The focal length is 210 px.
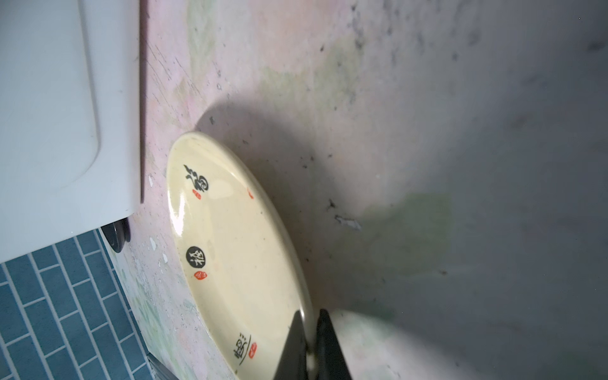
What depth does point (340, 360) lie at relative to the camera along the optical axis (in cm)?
6.6

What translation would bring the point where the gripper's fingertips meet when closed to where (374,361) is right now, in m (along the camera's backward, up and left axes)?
(-0.003, -0.020, -0.031)

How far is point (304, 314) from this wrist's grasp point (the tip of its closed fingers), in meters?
0.021

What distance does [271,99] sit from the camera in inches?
3.71

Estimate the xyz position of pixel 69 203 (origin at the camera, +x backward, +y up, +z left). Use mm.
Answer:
(-178, -5, 200)

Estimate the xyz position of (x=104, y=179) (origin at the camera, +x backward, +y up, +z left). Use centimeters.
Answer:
(-18.7, 1.5, 18.1)

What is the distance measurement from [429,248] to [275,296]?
86mm

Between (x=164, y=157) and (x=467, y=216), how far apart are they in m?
0.214

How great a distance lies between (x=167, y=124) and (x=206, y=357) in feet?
0.869

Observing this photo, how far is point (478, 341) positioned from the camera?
6.8 cm

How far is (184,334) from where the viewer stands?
0.310 meters

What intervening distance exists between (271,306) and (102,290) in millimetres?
759

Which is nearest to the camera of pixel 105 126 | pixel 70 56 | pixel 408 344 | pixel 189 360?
pixel 408 344

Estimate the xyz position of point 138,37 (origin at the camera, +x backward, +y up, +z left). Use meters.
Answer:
(-0.155, 0.108, 0.124)

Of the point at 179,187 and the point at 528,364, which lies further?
the point at 179,187

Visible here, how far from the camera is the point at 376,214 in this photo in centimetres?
7.8

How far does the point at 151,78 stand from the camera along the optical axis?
0.522 ft

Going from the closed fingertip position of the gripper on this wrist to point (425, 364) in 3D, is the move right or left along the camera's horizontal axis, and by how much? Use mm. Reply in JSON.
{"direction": "right", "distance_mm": 45}

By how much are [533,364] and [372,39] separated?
100 millimetres

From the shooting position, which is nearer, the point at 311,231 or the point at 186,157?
the point at 311,231

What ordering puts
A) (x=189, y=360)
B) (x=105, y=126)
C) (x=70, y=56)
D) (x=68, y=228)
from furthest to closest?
(x=189, y=360), (x=68, y=228), (x=105, y=126), (x=70, y=56)

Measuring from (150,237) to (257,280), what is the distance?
0.774 feet

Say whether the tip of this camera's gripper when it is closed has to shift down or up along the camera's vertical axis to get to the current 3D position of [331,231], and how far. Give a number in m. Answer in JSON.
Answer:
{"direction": "up", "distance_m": 0.036}

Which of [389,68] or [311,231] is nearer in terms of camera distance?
[389,68]

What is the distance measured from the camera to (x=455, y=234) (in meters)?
0.064

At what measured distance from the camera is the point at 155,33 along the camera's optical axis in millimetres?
139

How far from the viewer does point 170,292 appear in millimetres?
294
